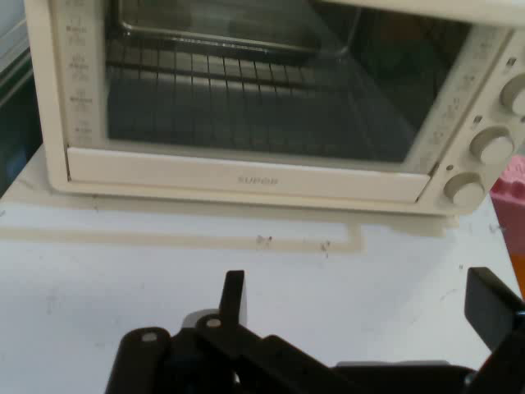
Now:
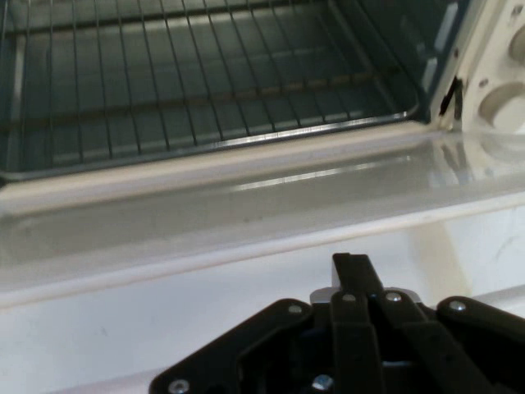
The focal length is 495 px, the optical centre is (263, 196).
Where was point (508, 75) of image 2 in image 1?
[468, 166]
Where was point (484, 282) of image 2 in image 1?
[428, 310]
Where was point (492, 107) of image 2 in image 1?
[454, 187]
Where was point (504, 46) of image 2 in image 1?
[466, 144]
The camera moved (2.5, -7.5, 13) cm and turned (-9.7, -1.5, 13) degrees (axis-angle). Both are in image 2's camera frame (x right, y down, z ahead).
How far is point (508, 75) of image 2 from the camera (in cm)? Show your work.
In image 1: (468, 166)
Lens distortion: small
Corrected for the turn = (468, 166) rotated by (9.7, 1.5, -13) degrees = (468, 30)
Disparity in y = 30 - 75 = -45 px
Pixels from centre = 30 - 196 = -166 px
Depth = (focal length * move down - pixels from centre * move ahead) / disparity = (495 * (-7.5) - (-166) * 13) / (-45) = (-3712.5 - (-2158)) / (-45) = -1554.5 / (-45) = 34.5 cm
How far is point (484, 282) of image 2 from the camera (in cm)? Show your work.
In image 1: (428, 310)
Lens distortion: small
Corrected for the turn = (428, 310) rotated by (9.7, 1.5, -13) degrees = (451, 185)
Disparity in y = 185 - 282 = -97 px
Pixels from centre = 185 - 196 = -11 px
Depth = (focal length * move down - pixels from centre * move ahead) / disparity = (495 * (-7.5) - (-11) * 13) / (-97) = (-3712.5 - (-143)) / (-97) = -3569.5 / (-97) = 36.8 cm
